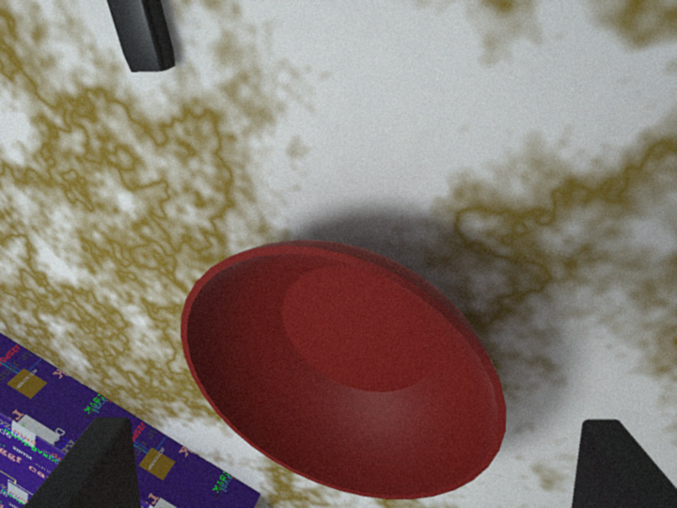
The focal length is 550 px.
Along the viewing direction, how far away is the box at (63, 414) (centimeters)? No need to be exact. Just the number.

33

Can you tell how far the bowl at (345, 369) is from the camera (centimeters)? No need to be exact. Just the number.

25

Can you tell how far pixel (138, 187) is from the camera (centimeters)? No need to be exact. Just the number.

24

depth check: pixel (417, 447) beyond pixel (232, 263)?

yes

